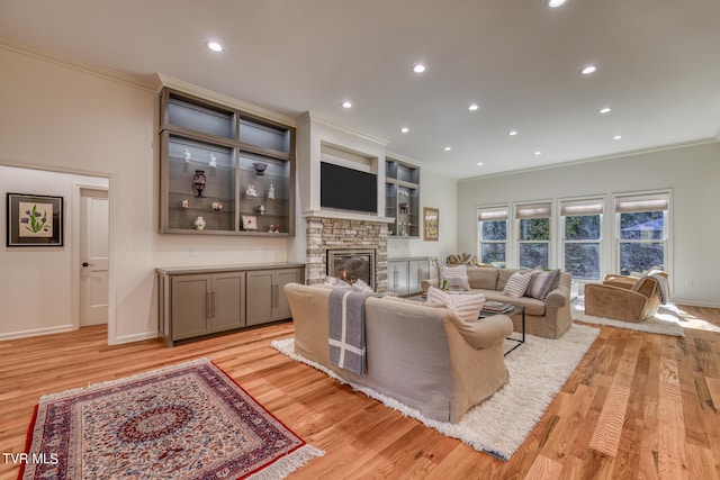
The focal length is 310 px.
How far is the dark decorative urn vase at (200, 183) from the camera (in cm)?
395.7
